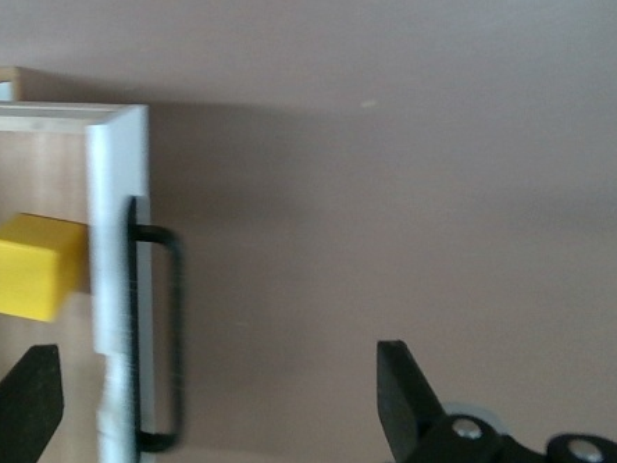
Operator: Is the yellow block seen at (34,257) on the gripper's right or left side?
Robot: left
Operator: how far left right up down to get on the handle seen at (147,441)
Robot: 62 millimeters left, 163 millimeters down
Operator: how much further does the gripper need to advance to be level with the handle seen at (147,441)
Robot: approx. 192 millimeters
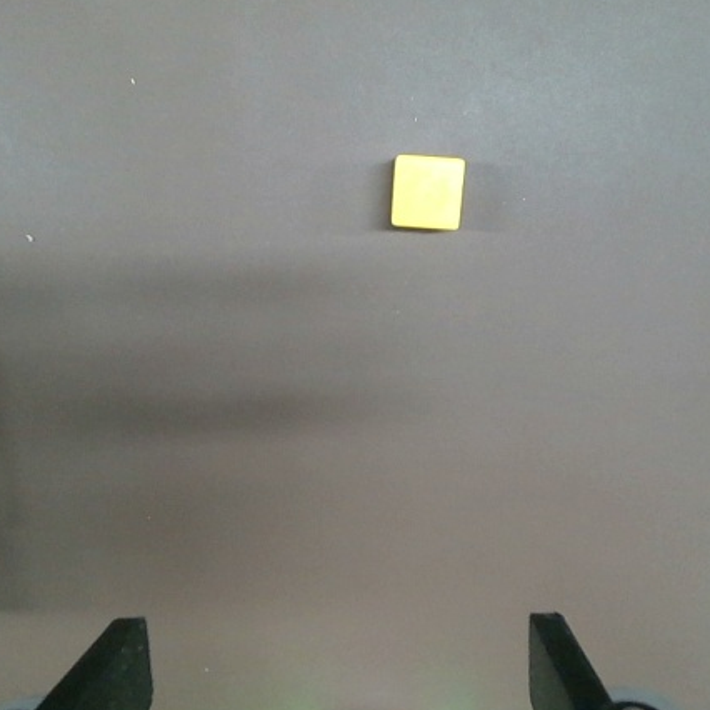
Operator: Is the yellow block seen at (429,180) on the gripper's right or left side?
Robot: right
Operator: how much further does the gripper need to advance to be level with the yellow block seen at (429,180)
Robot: approx. 316 millimeters
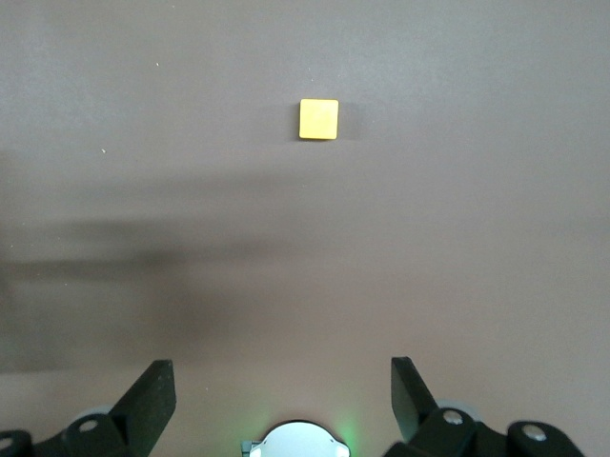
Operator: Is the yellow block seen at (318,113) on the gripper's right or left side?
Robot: right
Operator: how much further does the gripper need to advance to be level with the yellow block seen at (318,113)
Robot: approx. 338 millimeters
